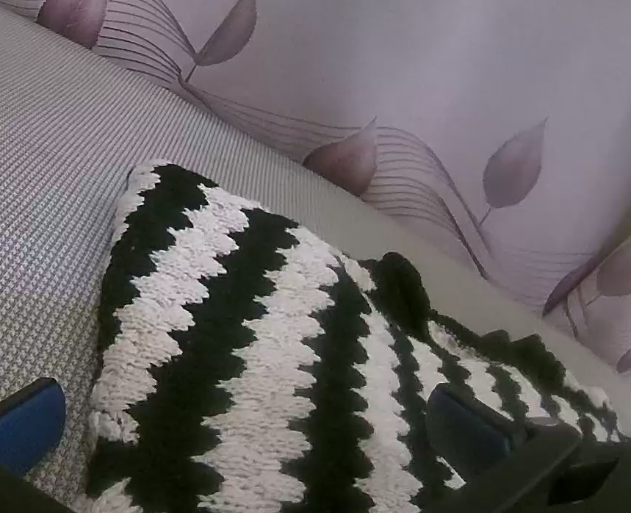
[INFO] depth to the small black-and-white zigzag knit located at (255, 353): 16.7 centimeters
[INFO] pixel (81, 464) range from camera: 13.1 centimeters
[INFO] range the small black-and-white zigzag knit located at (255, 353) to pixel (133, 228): 7.0 centimeters
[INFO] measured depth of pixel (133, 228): 19.6 centimeters
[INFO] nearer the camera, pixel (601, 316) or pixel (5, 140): pixel (5, 140)
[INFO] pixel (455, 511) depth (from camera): 6.8 centimeters
